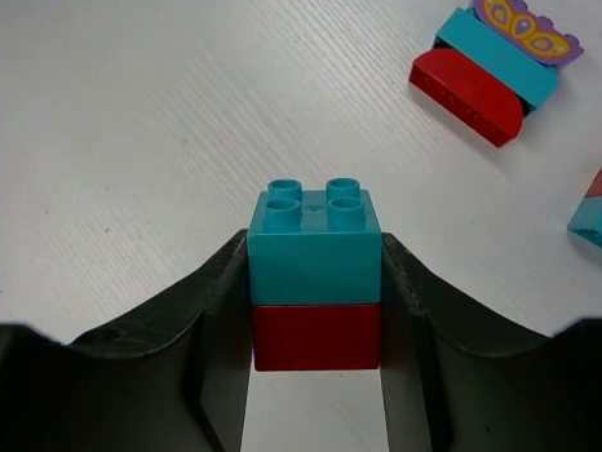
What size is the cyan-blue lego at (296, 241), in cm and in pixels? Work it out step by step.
Physical size ≈ 3.1 cm
Edges: (247, 242), (380, 240)
Size in pixels = √((380 − 247)² + (242 − 240)²) = 133 px
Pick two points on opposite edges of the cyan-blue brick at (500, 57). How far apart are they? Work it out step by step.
Physical size ≈ 6.2 cm
Edges: (448, 20), (551, 93)
Size in pixels = √((551 − 448)² + (93 − 20)²) = 126 px
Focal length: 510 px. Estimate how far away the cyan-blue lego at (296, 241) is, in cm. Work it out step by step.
Distance from the camera = focal length × physical size / size in pixels = 510 × 3.1 / 133 = 11.9 cm
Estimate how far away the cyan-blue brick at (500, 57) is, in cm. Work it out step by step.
Distance from the camera = focal length × physical size / size in pixels = 510 × 6.2 / 126 = 25.1 cm
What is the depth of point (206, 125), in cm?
29.5
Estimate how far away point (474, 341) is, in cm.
7.0
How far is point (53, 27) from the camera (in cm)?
31.2
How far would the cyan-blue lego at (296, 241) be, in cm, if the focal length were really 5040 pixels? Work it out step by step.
Distance from the camera = focal length × physical size / size in pixels = 5040 × 3.1 / 133 = 117.5 cm
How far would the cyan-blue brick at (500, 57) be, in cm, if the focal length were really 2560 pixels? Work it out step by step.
Distance from the camera = focal length × physical size / size in pixels = 2560 × 6.2 / 126 = 126.0 cm
